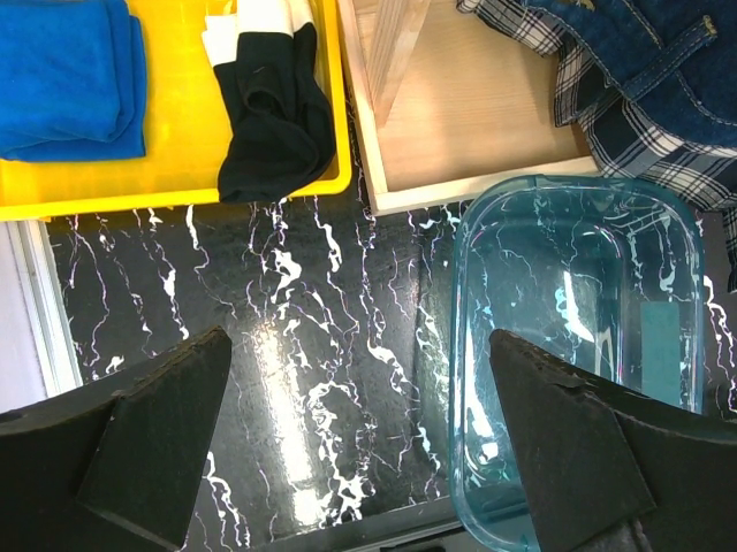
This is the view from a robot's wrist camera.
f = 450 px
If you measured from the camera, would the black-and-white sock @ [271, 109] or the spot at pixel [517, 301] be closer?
The black-and-white sock @ [271, 109].
